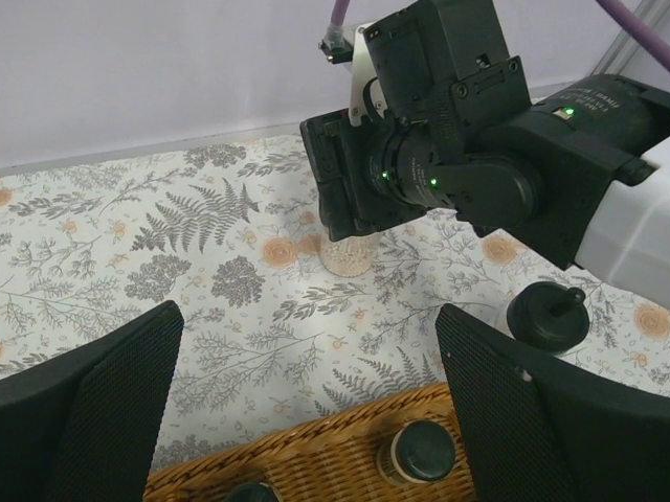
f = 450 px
From where the picture was taken, the surface at x=101, y=228 is about 52 cm away.
From where the picture was taken, the surface at x=273, y=50 is about 53 cm away.
From where the picture was taken, the surface at x=153, y=349 is about 12 cm away.
